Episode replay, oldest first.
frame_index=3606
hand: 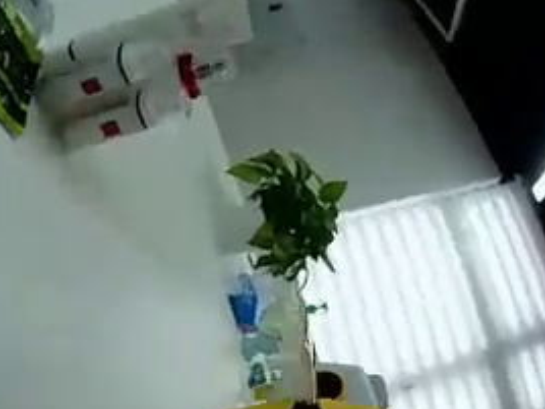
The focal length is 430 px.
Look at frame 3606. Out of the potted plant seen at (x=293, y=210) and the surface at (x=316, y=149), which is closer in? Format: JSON {"value": "potted plant seen at (x=293, y=210)"}
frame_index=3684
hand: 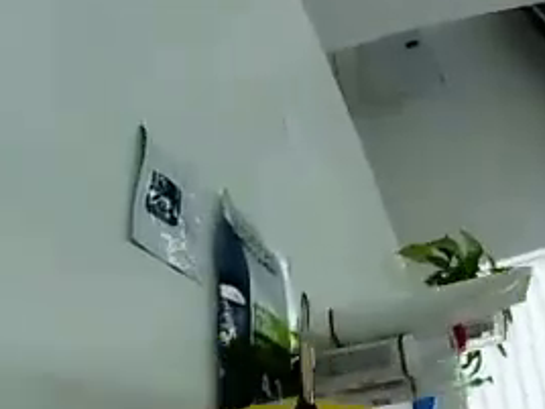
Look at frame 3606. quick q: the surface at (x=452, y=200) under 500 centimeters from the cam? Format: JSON {"value": true}
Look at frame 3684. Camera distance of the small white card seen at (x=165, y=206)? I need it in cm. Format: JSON {"value_cm": 21}
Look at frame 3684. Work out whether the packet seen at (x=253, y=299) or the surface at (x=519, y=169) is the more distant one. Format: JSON {"value": "surface at (x=519, y=169)"}
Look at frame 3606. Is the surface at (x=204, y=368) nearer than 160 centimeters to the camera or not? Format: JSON {"value": true}
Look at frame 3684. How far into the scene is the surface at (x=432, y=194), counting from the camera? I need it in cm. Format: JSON {"value_cm": 273}
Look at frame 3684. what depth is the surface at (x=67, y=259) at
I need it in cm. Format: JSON {"value_cm": 14}
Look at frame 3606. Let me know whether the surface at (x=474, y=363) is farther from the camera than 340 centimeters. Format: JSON {"value": false}
